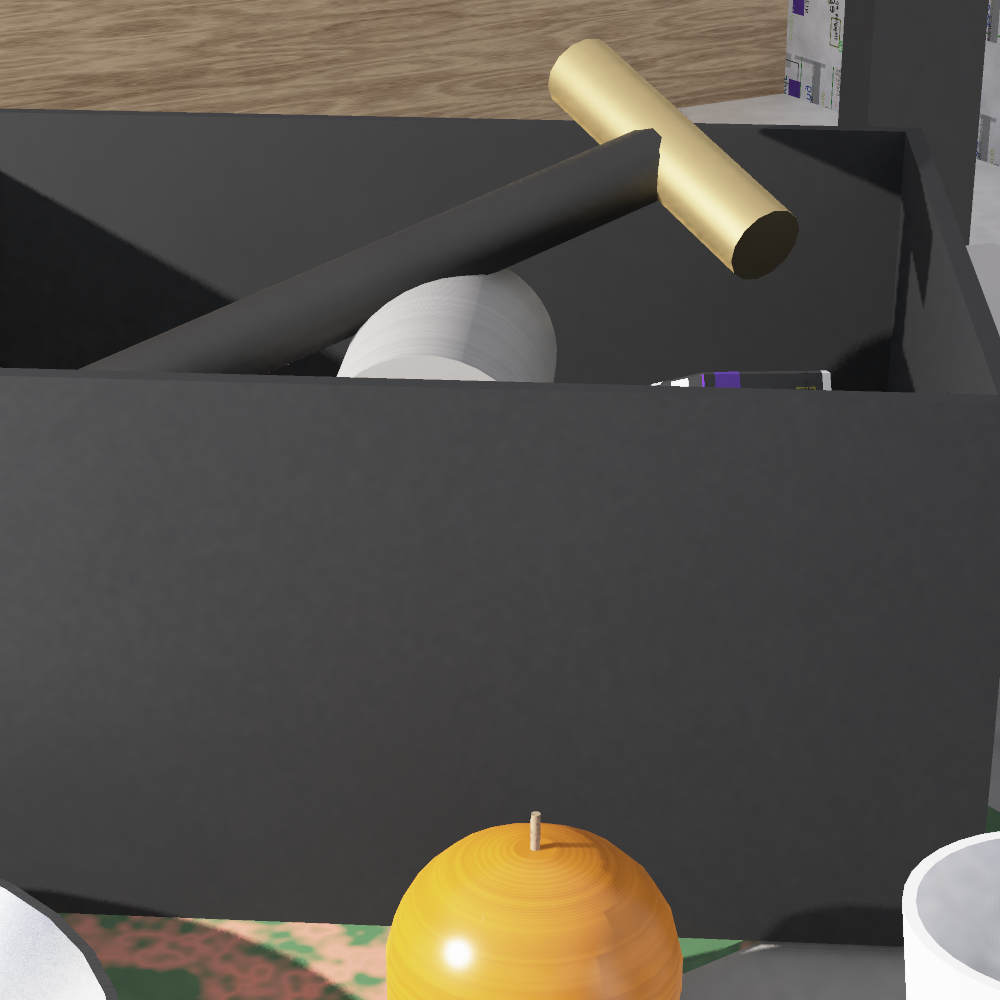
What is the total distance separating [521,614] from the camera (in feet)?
2.272

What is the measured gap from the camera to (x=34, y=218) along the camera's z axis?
3.167 feet

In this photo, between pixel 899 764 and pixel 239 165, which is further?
pixel 239 165

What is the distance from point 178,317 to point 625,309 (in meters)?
0.176

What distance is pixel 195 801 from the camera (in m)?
0.722

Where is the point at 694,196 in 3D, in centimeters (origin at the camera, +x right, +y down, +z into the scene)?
(6.3, -9.9, 80.8)

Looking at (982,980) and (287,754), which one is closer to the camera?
(982,980)

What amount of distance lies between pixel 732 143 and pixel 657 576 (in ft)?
0.979

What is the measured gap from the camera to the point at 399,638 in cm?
69.8

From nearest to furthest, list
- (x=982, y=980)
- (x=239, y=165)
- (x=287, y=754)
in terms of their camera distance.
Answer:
(x=982, y=980) < (x=287, y=754) < (x=239, y=165)

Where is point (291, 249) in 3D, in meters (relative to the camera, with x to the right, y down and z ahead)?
(-0.081, -0.097, 0.963)

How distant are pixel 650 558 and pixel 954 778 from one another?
110 mm

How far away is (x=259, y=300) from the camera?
0.775 meters

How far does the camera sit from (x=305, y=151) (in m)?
0.948

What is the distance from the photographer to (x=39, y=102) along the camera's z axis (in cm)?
438.9

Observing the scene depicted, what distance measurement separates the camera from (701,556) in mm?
682

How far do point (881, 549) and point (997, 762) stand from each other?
0.610 ft

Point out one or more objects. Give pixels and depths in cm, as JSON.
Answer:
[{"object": "hammer", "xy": [503, 228], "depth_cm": 80.0}]
